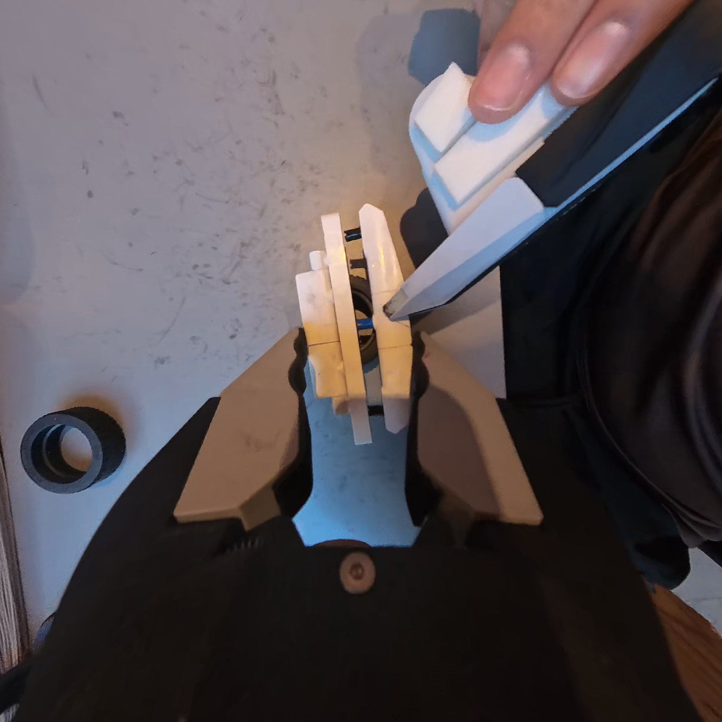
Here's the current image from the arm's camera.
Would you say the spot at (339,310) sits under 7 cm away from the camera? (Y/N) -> N
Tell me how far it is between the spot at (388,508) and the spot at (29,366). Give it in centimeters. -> Approx. 21.0 cm
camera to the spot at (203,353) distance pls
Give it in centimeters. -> Approx. 16.4 cm
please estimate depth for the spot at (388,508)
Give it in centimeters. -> Approx. 16.9 cm
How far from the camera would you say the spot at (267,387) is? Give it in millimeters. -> Approx. 96 mm
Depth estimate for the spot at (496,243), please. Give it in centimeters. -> Approx. 9.5 cm
